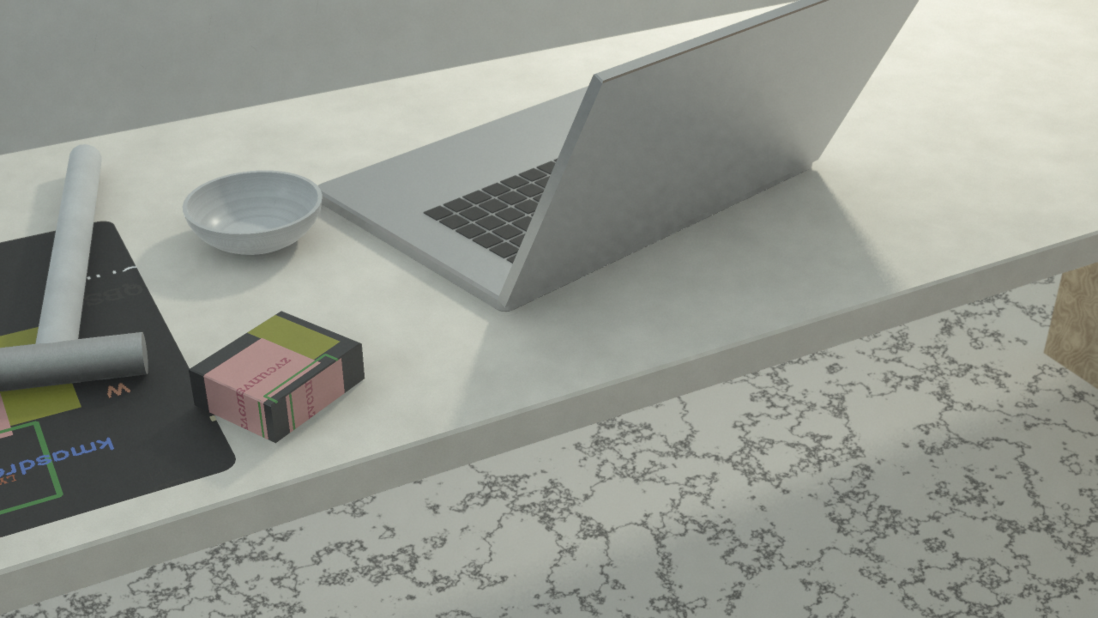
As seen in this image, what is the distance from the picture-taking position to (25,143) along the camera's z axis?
4.457 feet

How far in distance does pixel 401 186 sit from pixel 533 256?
21.2 cm

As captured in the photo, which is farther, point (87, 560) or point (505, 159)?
point (505, 159)

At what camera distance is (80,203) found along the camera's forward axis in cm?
100.5

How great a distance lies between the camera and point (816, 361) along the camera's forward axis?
198.6 centimetres

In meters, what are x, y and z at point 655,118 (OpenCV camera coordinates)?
(0.066, -0.118, 0.844)

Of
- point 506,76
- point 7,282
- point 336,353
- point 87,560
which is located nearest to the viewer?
point 87,560

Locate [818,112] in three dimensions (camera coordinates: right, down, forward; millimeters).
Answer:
(203, -148, 1028)

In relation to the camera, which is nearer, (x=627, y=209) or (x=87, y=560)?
(x=87, y=560)

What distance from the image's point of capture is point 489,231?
99.8 centimetres

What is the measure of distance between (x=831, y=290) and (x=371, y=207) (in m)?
0.346

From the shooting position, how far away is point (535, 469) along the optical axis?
1773 millimetres

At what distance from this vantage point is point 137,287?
3.125ft

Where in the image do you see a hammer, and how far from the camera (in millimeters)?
(67, 301), 890 millimeters

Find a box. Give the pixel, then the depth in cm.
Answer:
[277,375], 81.3 cm

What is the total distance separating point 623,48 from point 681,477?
642 mm

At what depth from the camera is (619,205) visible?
2.995ft

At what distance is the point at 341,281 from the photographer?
960mm

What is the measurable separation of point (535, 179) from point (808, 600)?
2.413ft
